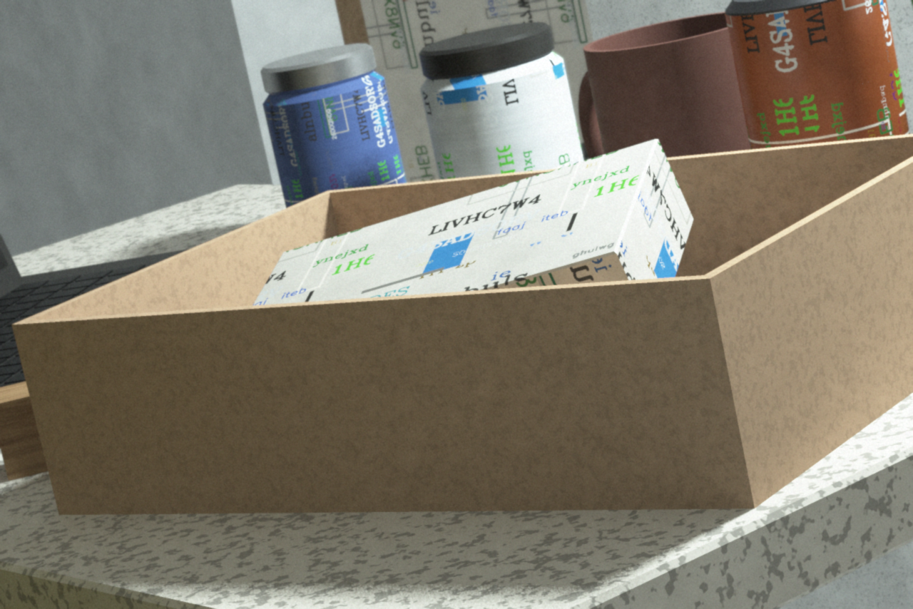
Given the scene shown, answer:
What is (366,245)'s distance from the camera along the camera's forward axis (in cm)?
103.2

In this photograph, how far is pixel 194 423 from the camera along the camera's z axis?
97.8 cm

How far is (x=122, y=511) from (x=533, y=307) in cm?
21.2

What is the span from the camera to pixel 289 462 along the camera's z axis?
95.8cm

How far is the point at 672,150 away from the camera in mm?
1229

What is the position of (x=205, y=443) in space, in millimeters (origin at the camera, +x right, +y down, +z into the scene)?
(-90, 50, 978)

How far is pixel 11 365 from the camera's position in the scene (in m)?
1.272

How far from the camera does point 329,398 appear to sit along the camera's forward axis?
3.083ft

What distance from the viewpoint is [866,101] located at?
111.3 cm

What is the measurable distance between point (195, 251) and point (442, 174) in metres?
0.342

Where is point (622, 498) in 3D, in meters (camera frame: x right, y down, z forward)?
(0.054, 0.063, 0.883)

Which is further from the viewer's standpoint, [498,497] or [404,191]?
[404,191]

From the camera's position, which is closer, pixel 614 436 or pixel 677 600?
pixel 677 600

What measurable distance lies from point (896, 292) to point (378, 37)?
412.4 cm

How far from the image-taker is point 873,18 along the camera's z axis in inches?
43.81

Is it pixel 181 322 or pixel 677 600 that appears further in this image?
pixel 181 322

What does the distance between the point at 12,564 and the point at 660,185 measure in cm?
27.0
